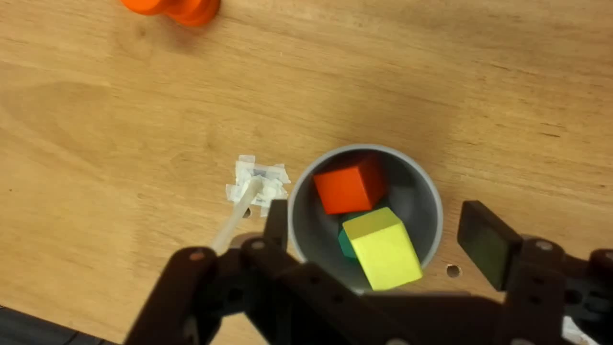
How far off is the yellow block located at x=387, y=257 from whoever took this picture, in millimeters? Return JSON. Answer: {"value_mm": 191}
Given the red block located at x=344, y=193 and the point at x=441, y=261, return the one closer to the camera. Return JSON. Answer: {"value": "red block located at x=344, y=193"}
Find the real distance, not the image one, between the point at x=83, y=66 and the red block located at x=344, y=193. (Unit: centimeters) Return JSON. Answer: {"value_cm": 22.0}
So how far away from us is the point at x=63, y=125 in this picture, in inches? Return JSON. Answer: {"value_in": 11.0}
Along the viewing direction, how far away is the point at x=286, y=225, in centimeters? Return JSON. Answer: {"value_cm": 13.4}
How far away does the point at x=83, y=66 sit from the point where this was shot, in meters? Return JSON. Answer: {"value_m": 0.266}
